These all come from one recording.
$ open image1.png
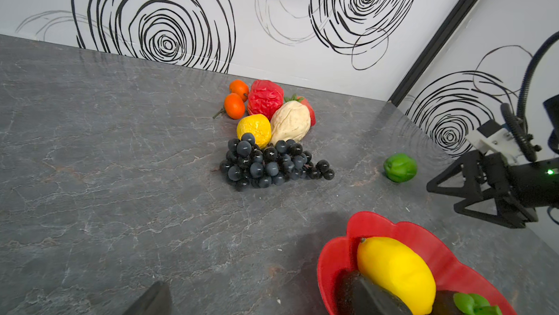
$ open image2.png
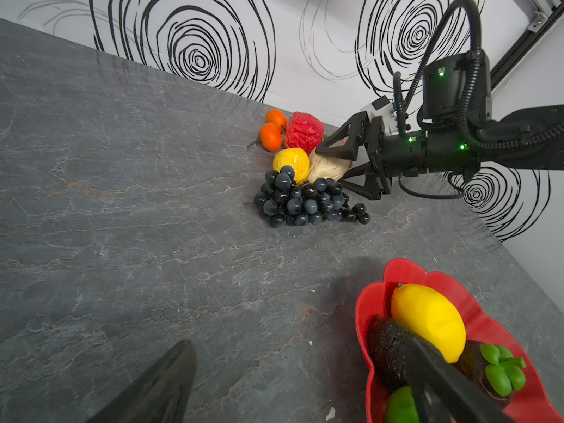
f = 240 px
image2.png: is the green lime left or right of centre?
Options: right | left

right

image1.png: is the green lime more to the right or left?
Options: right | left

right

